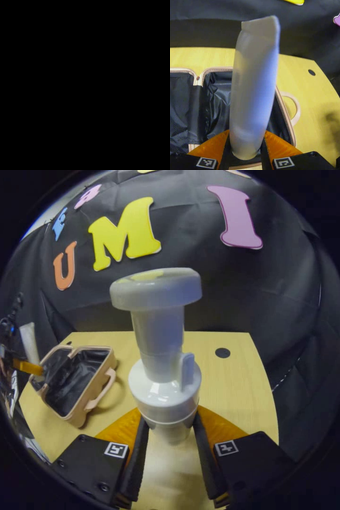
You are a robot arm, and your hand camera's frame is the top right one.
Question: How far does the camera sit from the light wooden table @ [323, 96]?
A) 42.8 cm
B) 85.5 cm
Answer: A)

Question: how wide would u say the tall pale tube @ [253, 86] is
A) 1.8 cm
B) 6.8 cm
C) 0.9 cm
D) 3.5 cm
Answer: D)

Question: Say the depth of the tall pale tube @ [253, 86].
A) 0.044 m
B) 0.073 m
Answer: B)

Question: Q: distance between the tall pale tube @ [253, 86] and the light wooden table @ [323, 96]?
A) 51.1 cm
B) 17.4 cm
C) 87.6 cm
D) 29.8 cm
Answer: A)

